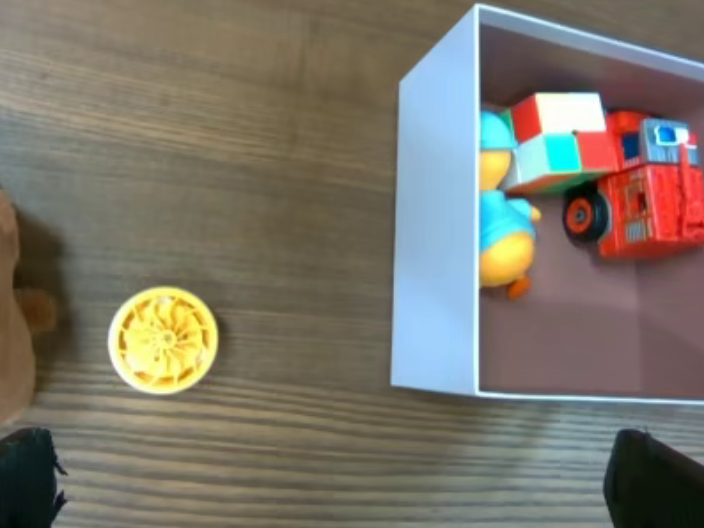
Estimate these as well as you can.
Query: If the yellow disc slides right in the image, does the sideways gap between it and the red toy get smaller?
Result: yes
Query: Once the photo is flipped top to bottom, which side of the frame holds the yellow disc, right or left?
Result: left
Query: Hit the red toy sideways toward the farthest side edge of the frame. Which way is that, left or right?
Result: left
